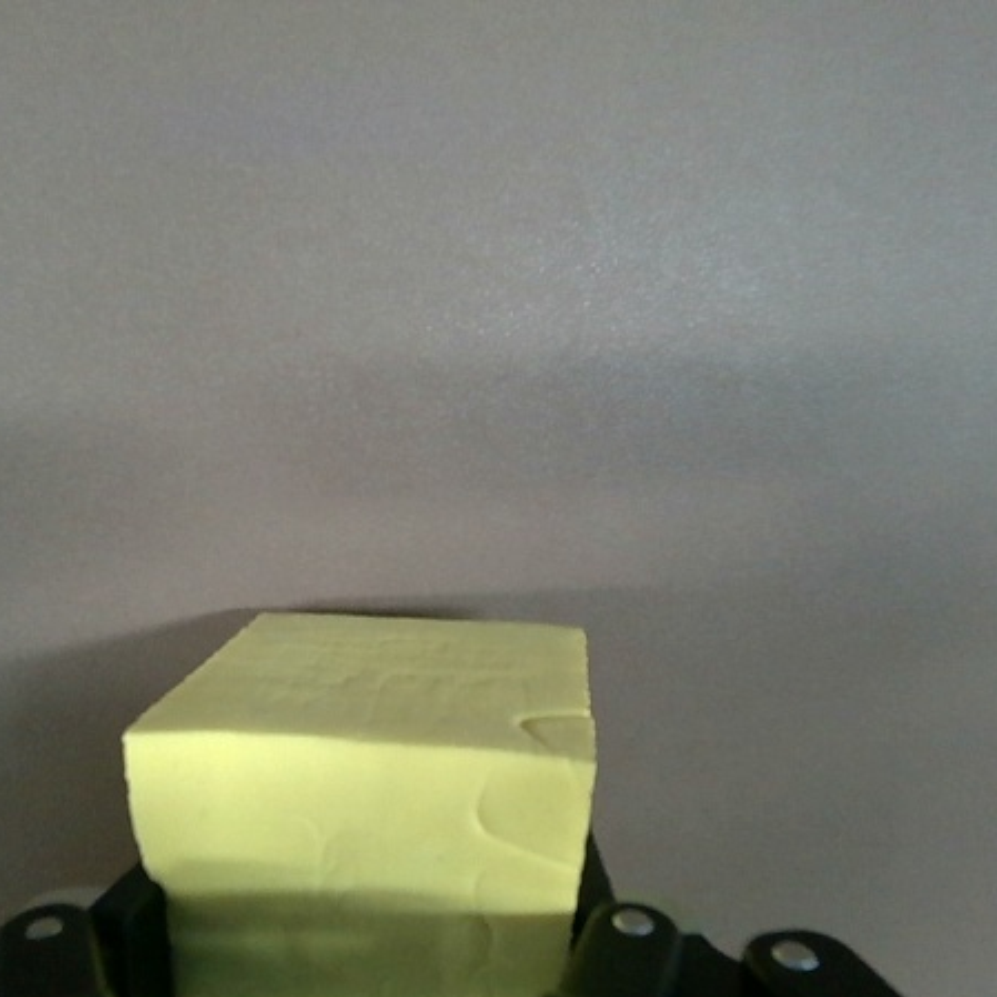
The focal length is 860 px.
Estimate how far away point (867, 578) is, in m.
0.22
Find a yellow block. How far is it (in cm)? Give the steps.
Position in the image: (360, 789)
Edge pixels: (138, 840), (582, 840)
Apparent size = 582 - 138 = 444 px
Real size ≈ 6.0 cm
Distance from the camera = focal length · real size / apparent size = 860 · 6.0 / 444 = 11.6 cm
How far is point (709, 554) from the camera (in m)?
0.21
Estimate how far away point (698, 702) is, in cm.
21.3
